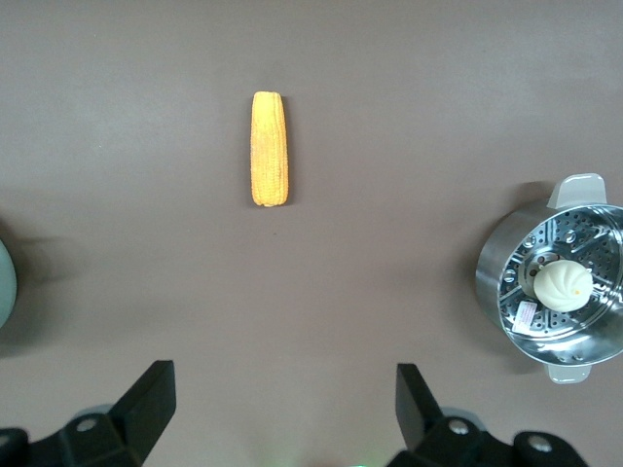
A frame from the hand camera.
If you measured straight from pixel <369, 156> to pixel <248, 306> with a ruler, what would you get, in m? 0.303 meters.
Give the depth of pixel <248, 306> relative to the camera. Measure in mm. 609 millimeters.
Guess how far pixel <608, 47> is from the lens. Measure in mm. 518 millimeters.
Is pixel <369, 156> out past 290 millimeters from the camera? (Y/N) Y.
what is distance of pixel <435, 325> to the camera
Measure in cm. 61.8 centimeters.
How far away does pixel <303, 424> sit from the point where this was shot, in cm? 66.2 centimeters.
